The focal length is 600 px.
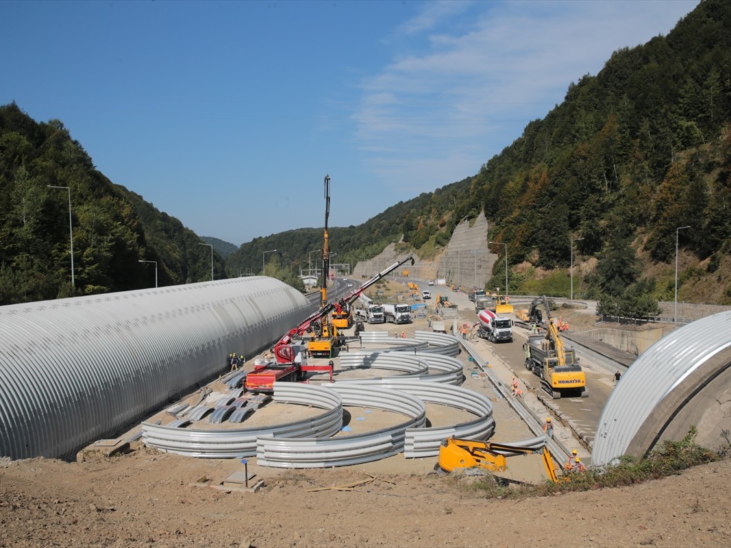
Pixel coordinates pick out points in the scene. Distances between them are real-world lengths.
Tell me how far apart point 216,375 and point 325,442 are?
18.8 metres

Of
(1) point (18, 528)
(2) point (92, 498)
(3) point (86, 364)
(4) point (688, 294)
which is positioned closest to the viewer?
(1) point (18, 528)

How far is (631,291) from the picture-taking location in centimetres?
5200

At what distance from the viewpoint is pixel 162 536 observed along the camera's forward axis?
1074 cm

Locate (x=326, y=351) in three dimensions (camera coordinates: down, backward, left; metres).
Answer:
(4.89, -38.08, 2.46)

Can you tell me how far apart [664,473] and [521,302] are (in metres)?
61.9

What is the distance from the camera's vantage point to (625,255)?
61259 mm

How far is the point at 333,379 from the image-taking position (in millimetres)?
34559

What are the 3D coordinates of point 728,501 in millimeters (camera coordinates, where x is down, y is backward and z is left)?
(4258, -11061, -6806)

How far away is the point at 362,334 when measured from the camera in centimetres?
4574

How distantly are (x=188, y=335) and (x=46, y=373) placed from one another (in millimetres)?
12678

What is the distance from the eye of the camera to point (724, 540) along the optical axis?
372 inches

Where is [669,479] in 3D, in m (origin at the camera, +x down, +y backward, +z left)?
(4.51, -13.00, -6.69)

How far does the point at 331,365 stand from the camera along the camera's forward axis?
110 feet

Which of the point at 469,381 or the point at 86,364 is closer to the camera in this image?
the point at 86,364

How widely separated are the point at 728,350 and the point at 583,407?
12495 mm

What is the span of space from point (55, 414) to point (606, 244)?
223 ft

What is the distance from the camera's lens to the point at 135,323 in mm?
28888

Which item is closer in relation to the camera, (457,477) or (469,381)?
(457,477)

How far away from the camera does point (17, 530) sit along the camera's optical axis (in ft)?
32.7

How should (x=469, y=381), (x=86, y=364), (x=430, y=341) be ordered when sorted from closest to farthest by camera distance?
(x=86, y=364), (x=469, y=381), (x=430, y=341)

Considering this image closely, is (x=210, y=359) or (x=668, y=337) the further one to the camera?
(x=210, y=359)

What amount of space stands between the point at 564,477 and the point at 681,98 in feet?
248
